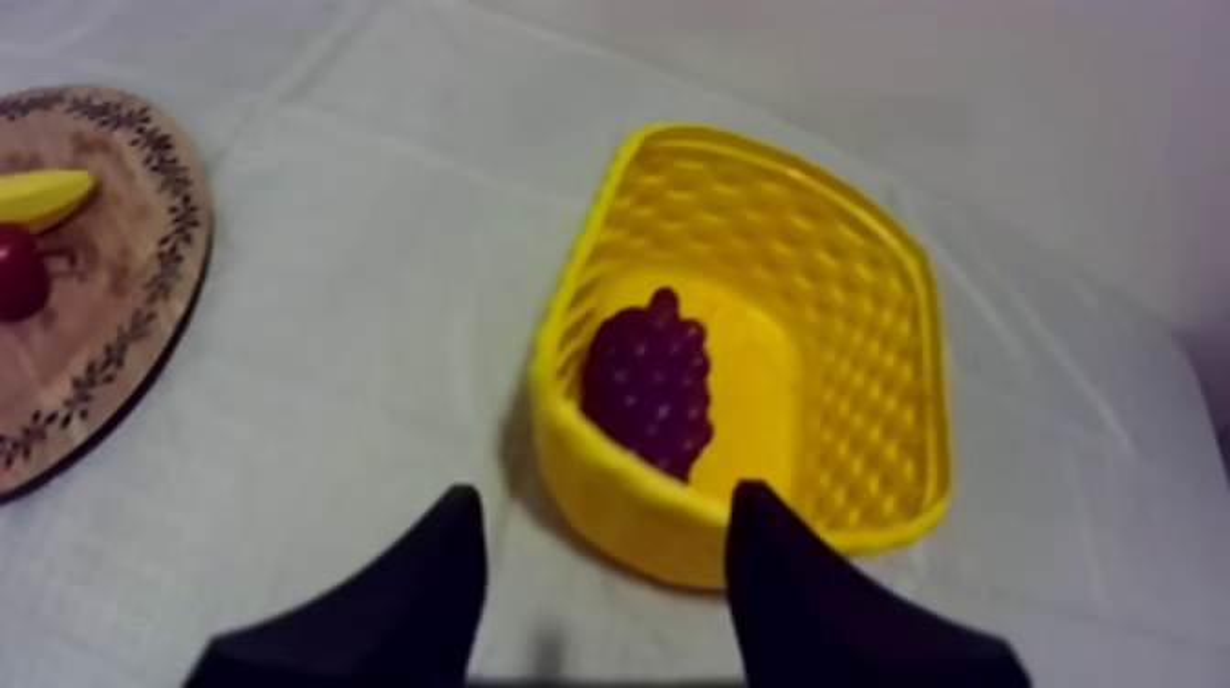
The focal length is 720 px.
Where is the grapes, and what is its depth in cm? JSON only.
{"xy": [650, 381], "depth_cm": 31.3}
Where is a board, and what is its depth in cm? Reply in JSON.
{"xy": [112, 311], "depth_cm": 28.9}
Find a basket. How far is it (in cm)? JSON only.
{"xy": [863, 366], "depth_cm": 37.0}
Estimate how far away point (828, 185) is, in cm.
36.9
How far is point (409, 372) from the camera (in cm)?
33.7
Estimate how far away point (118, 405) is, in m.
0.261
